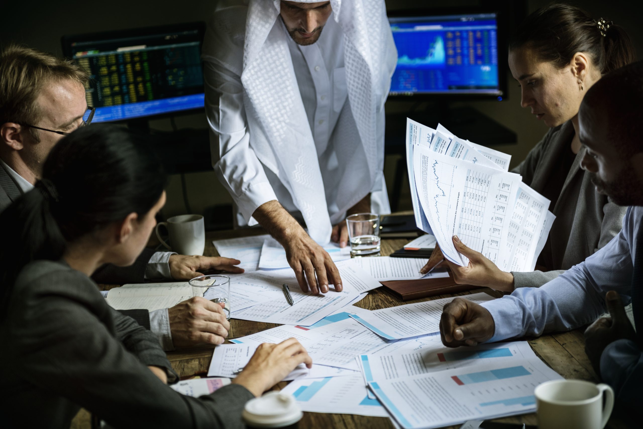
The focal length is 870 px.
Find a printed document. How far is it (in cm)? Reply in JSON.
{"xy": [440, 359], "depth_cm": 146.5}
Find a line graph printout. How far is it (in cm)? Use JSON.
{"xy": [464, 202], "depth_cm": 167.1}
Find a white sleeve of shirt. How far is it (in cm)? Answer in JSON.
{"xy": [233, 142], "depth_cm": 206.2}
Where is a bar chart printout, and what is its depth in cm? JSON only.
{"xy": [335, 395], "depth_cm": 138.1}
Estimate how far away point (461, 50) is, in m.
3.05
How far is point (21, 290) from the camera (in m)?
1.24
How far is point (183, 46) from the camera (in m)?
2.89
